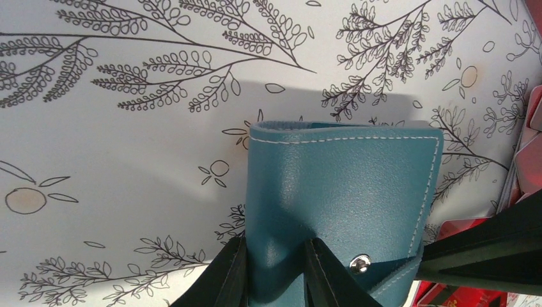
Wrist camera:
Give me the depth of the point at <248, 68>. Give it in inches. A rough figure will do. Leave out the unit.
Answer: 3
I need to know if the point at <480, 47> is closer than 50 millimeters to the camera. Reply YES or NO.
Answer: NO.
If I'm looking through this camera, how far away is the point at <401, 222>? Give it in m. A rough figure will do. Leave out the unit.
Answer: 0.10
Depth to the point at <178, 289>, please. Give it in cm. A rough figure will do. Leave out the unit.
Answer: 10
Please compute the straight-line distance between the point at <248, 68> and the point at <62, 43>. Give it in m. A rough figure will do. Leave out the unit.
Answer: 0.05
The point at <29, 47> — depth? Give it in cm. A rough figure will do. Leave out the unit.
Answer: 6
